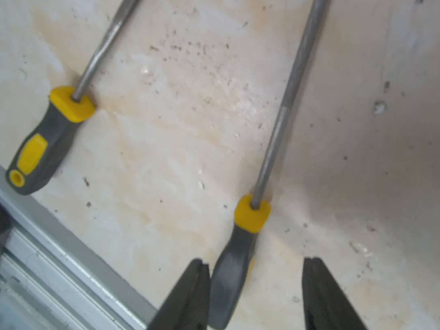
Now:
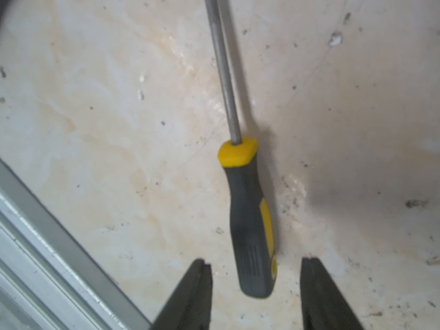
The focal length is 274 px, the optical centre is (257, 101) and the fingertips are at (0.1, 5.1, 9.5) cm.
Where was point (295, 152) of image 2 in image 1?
[359, 218]
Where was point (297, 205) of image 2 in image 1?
[371, 268]
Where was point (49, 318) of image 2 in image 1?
out of view
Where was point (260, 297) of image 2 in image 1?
out of view
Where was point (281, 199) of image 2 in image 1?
[353, 265]
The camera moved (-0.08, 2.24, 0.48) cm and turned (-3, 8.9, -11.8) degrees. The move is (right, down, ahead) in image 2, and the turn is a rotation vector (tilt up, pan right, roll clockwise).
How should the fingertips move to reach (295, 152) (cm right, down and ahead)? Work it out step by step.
Match in image 1: (359, 218)
Lens distortion: small
Corrected for the turn = (359, 218) rotated by (3, -8.9, 11.8) degrees = (289, 210)
Shift in y = 210 − 152 = 58 px
Pixels from centre = 210 − 101 = 109 px
Depth = (focal length × move down − pixels from centre × move ahead) ÷ shift = (274 × 2.24 − 109 × 0.48) ÷ 58 = (613.76 − 52.32) ÷ 58 = 561.44 ÷ 58 = 9.7 cm
Right of the camera = (x − centre x) × depth ÷ focal length = (295 − 257) × 9.7 ÷ 274 = 1.3 cm
Down from the camera = (y − centre y) × depth ÷ focal length = (152 − 101) × 9.7 ÷ 274 = 1.8 cm
From the fingertips = (right, down, depth) − fingertips = (1.3, 1.8, 9.7) − (0.1, 5.1, 9.5) = (1.2, -3.3, 0.2) cm
Between the fingers? no
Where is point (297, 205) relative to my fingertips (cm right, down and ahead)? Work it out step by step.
Match in image 1: (371, 268)
Lens distortion: small
Corrected for the turn = (371, 268) rotated by (3, -8.9, 11.8) degrees = (290, 257)
Shift in y = 257 − 205 = 52 px
Pixels from centre = 257 − 101 = 156 px
Depth = (focal length × move down − pixels from centre × move ahead) ÷ shift = (274 × 2.24 − 156 × 0.48) ÷ 52 = (613.76 − 74.88) ÷ 52 = 538.88 ÷ 52 = 10.4 cm
Right of the camera ≈ 1.5 cm
Down from the camera ≈ 3.6 cm
From the fingertips = (right, down, depth) − fingertips = (1.5, 3.6, 10.4) − (0.1, 5.1, 9.5) = (1.4, -1.5, 0.9) cm
Between the fingers? maybe
